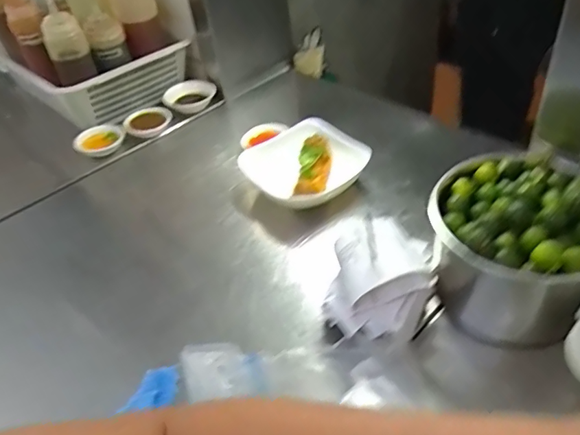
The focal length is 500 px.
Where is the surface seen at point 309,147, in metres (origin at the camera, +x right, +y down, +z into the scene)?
(0.029, -0.102, 0.717)

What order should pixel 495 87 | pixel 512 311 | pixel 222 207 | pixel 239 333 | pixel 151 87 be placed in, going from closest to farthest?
pixel 512 311
pixel 239 333
pixel 222 207
pixel 151 87
pixel 495 87

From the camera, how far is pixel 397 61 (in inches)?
63.09

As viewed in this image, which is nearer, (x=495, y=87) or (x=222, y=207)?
(x=222, y=207)

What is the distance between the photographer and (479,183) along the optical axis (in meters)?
0.511

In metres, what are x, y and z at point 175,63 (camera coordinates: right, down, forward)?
(-0.206, -0.278, 0.914)

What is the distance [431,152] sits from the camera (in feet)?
2.517

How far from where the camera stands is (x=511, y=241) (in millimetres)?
436

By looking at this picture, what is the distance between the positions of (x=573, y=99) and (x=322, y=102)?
0.630 meters

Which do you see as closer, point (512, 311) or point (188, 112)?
point (512, 311)

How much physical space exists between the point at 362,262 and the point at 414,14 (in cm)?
130.4

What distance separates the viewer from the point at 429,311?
0.534 m

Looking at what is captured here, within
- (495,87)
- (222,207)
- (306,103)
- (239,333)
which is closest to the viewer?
(239,333)

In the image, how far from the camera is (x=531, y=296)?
462mm

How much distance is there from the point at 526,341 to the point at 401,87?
4.400 feet

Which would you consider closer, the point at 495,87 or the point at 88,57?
the point at 88,57

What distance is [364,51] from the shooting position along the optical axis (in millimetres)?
1462

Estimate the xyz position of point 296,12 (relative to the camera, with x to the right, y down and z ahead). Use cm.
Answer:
(1.6, -47.6, 115.4)

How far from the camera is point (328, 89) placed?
1049 mm

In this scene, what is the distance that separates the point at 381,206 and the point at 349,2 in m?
0.834

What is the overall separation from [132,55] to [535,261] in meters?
0.727

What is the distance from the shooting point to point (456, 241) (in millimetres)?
459

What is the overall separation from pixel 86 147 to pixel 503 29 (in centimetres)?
109.7
